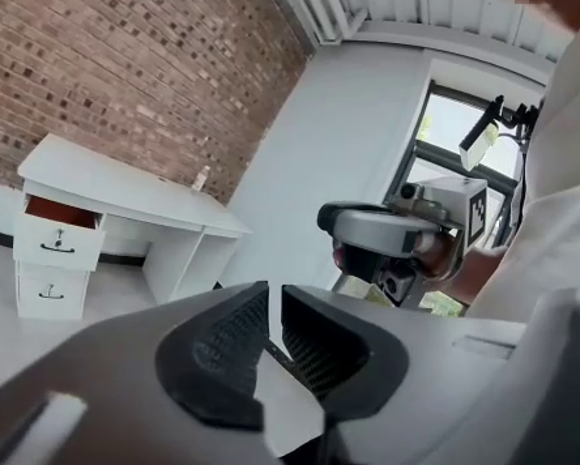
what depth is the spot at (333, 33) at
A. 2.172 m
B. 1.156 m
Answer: B
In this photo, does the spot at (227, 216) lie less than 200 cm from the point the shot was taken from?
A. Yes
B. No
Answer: A
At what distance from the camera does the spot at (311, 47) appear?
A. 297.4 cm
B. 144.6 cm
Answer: B
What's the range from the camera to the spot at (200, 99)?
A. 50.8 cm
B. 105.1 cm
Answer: B
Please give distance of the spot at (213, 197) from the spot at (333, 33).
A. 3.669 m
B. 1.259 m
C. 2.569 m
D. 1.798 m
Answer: D
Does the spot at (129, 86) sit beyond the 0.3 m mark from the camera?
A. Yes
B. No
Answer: A
